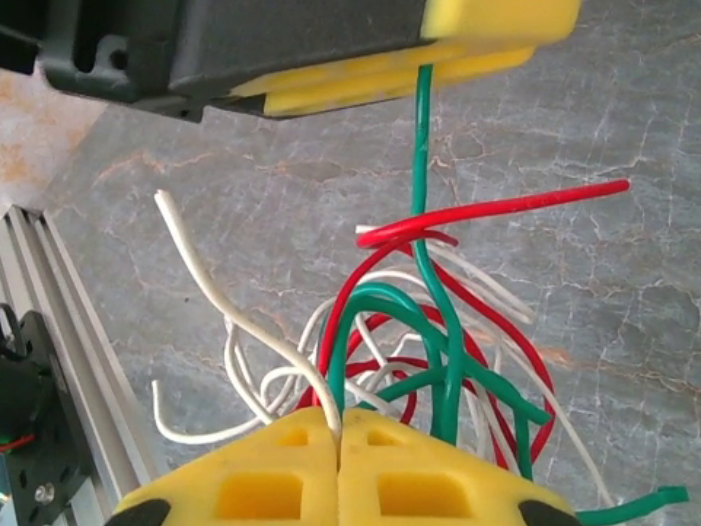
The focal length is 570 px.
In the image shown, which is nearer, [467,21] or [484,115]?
[467,21]

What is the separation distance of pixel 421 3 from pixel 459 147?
9.74 inches

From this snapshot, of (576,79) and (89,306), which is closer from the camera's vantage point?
(576,79)

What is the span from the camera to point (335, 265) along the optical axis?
1.092 ft

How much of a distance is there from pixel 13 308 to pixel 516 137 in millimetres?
498

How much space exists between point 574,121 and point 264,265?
0.202 m

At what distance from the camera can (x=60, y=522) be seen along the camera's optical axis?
385 millimetres

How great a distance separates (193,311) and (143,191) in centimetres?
16.0

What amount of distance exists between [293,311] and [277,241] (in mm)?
55

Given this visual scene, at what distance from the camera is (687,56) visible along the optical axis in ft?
0.846

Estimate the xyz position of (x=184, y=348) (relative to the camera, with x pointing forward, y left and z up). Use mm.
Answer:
(383, 111, -57)

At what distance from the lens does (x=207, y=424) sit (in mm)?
343

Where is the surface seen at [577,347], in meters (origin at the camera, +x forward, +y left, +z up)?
(0.239, -0.094, -0.035)

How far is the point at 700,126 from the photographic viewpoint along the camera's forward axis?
24.3 centimetres

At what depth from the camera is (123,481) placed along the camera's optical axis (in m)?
0.363

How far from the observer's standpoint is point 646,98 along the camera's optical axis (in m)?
0.262

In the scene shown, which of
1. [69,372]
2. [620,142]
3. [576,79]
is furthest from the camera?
[69,372]

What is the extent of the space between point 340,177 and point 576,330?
176 millimetres

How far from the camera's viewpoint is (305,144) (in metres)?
0.392

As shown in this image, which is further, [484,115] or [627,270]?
[484,115]

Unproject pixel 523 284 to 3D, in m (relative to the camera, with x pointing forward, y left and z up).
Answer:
(0.263, -0.079, -0.010)

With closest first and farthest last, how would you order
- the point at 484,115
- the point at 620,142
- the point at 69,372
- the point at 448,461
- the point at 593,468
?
1. the point at 448,461
2. the point at 593,468
3. the point at 620,142
4. the point at 484,115
5. the point at 69,372

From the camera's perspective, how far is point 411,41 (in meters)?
0.075
